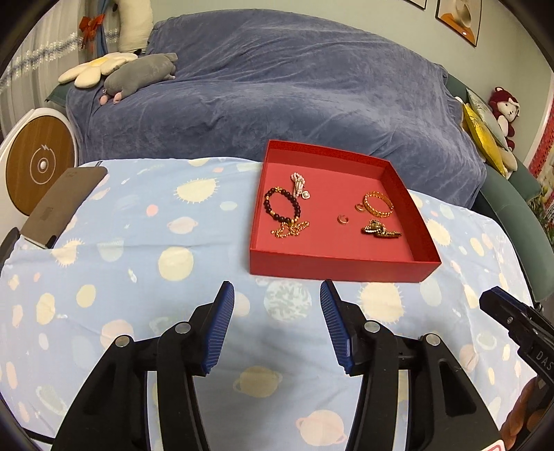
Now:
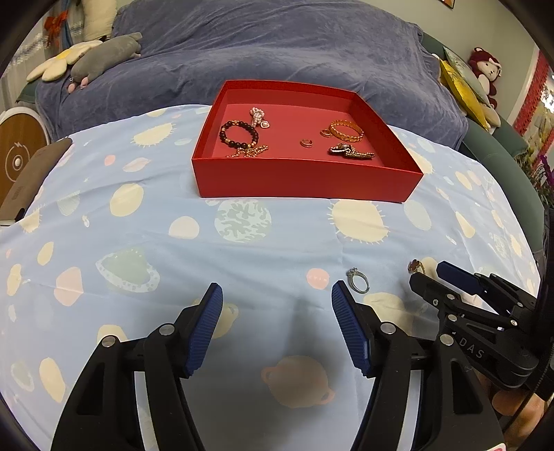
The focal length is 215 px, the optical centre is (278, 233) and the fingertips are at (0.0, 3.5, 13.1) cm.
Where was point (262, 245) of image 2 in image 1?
[304, 326]
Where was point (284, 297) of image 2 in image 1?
[317, 368]
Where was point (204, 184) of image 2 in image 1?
[256, 267]
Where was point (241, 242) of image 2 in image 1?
[286, 321]
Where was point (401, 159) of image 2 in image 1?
[424, 245]
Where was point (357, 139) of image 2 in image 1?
[387, 215]
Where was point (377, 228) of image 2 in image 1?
[396, 308]
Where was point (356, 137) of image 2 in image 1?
[386, 214]
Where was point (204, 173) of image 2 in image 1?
[260, 261]
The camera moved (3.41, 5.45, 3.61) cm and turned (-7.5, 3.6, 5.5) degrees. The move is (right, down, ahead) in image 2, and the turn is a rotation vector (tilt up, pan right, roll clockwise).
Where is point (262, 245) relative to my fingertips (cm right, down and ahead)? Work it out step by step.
Same point in image 1: (304, 326)
Lens distortion: too large to triangulate
Depth by eye: about 18.3 cm
Right of the camera = (x - centre x) * depth / focal length = (262 - 278) * 18.3 / 215 = -1.4 cm
Down from the camera = (y - centre y) * depth / focal length = (245 - 233) * 18.3 / 215 = 1.0 cm
Offset = (right, down, depth) - fingertips = (-1.4, 1.0, 18.3) - (0.0, 3.5, 13.1) = (-1.4, -2.5, 5.2) cm
If I closed now, would that point be between the fingertips? no
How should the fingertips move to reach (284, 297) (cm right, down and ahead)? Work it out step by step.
Same point in image 1: (317, 368)
Lens distortion: too large to triangulate
Depth by eye: about 16.0 cm
Right of the camera = (x - centre x) * depth / focal length = (284 - 278) * 16.0 / 215 = 0.4 cm
Down from the camera = (y - centre y) * depth / focal length = (297 - 233) * 16.0 / 215 = 4.8 cm
Offset = (right, down, depth) - fingertips = (0.4, 4.8, 16.0) - (0.0, 3.5, 13.1) = (0.4, 1.3, 2.9) cm
If I closed now, would that point be between the fingertips? no
